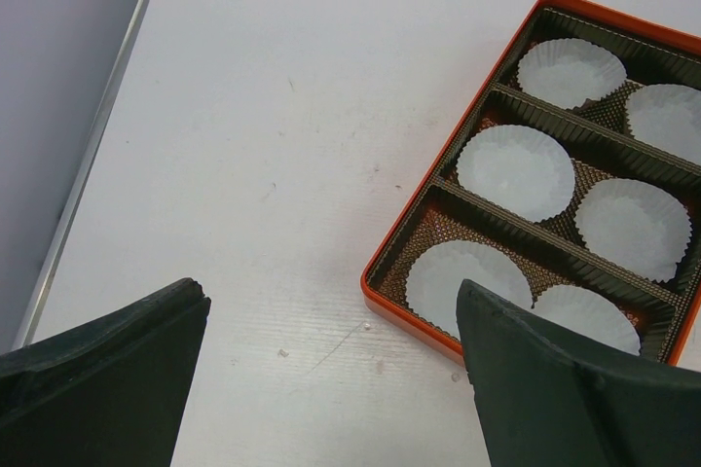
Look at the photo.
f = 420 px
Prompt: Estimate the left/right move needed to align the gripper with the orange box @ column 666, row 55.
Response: 0.278 m to the right.

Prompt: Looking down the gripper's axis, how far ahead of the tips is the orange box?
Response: 0.266 m.

